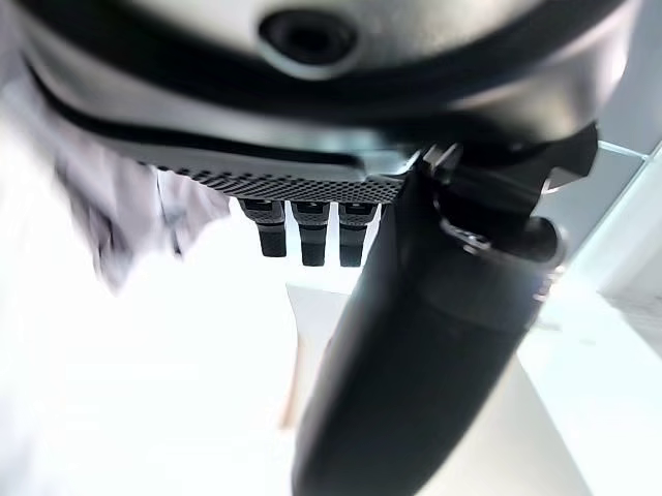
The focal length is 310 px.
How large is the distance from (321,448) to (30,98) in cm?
31.0

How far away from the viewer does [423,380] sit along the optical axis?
67 mm

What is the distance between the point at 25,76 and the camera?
0.214m

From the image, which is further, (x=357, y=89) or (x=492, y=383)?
(x=492, y=383)

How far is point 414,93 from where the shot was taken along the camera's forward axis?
4.6 centimetres

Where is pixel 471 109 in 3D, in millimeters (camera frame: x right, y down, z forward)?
(19, -23, 48)

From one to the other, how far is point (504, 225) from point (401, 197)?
0.021 meters

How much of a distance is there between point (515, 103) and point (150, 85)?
0.179ft

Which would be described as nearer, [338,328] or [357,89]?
[357,89]

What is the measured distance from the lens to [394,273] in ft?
0.209

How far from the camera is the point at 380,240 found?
71 millimetres

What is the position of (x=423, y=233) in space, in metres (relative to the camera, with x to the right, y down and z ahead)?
(0.015, -0.005, 0.061)

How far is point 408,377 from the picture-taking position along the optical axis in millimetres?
67

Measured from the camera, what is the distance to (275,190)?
91mm

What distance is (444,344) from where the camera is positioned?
0.208ft

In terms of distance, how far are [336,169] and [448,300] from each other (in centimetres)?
3.6

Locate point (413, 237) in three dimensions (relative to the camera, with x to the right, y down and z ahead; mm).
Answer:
(13, -5, 62)

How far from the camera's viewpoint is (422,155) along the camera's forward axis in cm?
6.2

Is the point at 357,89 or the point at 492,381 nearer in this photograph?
the point at 357,89

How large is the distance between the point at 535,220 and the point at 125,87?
77mm

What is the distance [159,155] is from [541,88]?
0.220 ft
